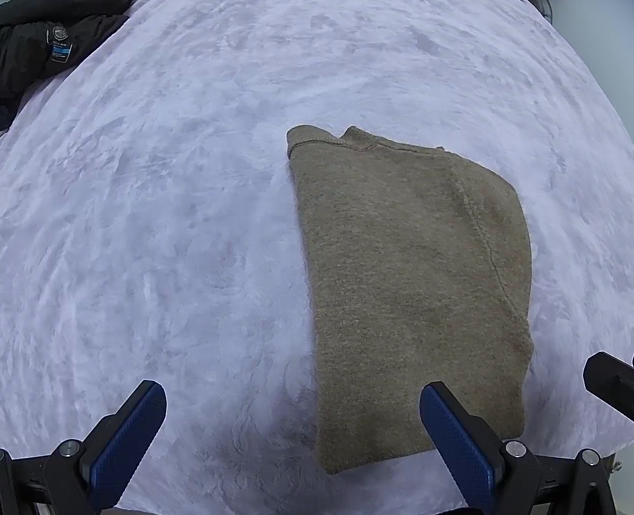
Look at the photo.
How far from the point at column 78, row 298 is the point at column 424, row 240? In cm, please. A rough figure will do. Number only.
41

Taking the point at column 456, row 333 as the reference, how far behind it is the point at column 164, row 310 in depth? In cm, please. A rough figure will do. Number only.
4

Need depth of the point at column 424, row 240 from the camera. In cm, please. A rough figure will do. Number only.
28

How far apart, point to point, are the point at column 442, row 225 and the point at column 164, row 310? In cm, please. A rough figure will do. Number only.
30

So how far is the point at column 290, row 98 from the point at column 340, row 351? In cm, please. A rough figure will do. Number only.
33

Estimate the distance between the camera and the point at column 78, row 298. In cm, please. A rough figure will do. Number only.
30

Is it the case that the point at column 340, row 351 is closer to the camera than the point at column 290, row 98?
yep

